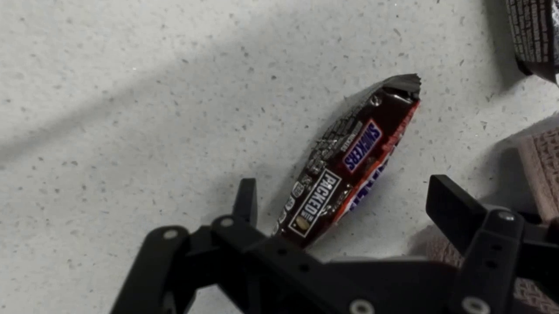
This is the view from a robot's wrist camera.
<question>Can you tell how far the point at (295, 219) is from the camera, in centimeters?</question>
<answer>16.7 cm</answer>
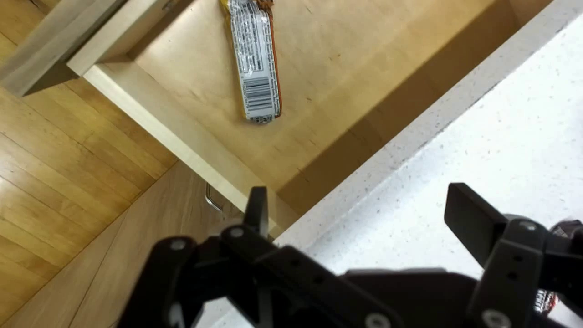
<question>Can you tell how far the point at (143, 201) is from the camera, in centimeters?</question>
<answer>92.5 cm</answer>
